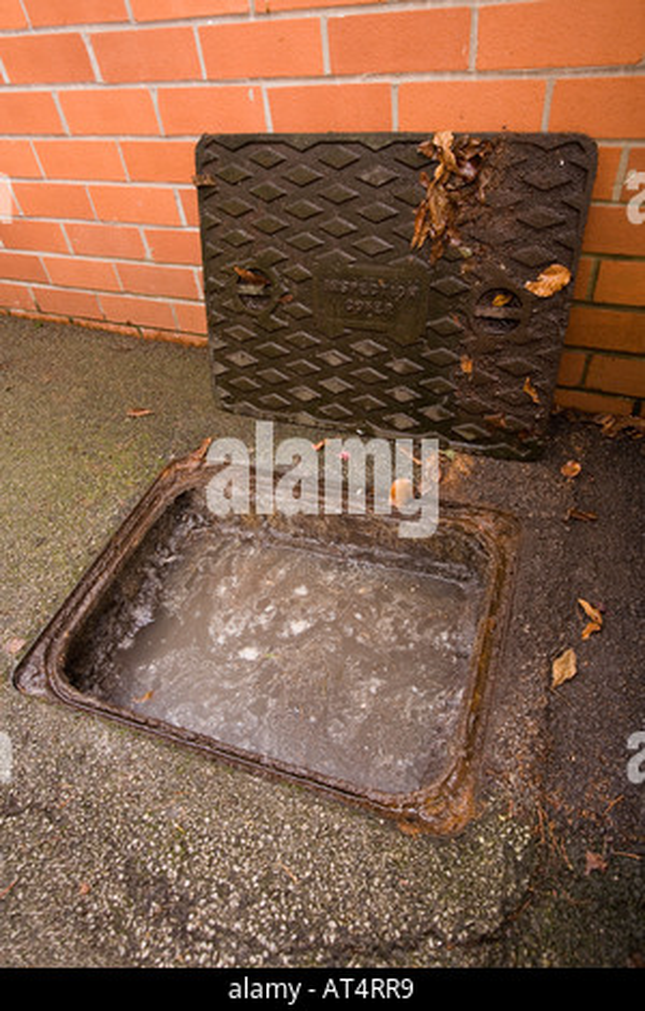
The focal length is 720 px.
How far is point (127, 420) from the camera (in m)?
1.400
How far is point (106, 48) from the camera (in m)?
1.257
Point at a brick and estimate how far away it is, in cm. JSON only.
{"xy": [471, 104], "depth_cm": 106.8}
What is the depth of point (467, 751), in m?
0.857
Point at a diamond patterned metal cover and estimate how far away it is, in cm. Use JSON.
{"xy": [385, 293], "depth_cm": 115.5}
